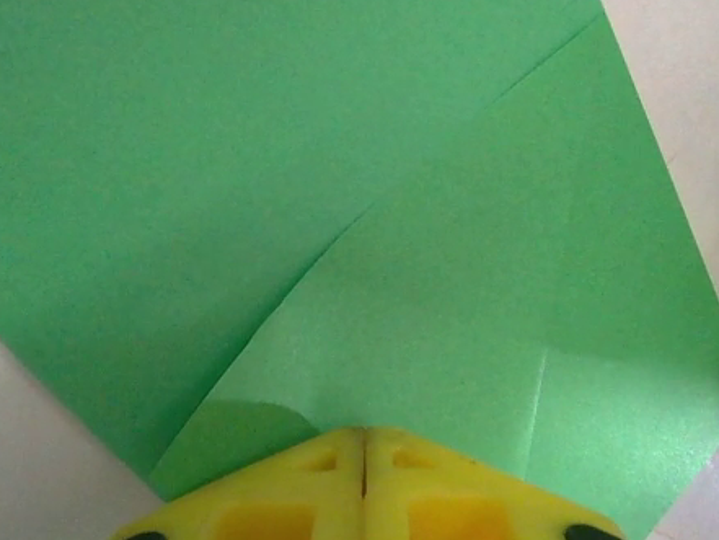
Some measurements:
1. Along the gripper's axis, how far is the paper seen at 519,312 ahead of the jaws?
~0.8 in.
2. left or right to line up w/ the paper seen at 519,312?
Right.
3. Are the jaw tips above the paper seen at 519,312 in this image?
No.
